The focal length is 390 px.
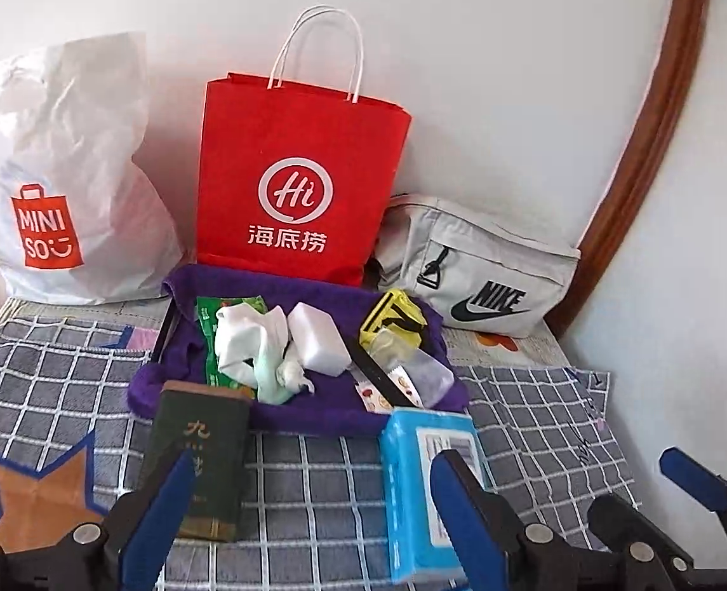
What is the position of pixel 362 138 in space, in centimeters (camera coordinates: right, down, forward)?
(0.3, -17.8, 41.9)

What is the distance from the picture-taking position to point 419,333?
0.50 meters

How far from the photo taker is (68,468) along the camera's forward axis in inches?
9.78

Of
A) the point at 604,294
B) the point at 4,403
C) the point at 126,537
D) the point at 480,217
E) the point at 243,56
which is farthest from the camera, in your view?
the point at 604,294

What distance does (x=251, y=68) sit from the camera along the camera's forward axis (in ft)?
1.44

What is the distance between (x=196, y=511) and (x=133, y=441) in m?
0.12

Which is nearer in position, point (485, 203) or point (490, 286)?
point (490, 286)

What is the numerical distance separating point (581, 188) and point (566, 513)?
57.6cm

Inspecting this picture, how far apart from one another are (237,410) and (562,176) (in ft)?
2.19

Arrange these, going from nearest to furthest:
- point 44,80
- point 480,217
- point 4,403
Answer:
point 44,80 → point 4,403 → point 480,217

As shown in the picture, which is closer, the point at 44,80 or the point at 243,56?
the point at 44,80

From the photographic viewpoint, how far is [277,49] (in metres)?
0.43

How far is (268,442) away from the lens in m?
0.35

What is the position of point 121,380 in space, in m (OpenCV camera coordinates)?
(-0.250, 0.082, 0.342)

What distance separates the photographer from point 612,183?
2.151 feet

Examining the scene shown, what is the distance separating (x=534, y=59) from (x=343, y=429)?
0.61 meters

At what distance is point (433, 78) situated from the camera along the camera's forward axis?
1.639 ft

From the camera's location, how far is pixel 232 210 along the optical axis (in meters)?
0.44

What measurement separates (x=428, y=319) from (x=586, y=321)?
1.495 feet

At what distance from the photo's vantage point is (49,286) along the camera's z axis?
357mm

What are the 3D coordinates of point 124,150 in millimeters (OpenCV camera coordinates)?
(-225, -151, 312)

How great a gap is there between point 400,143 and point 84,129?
0.34 meters
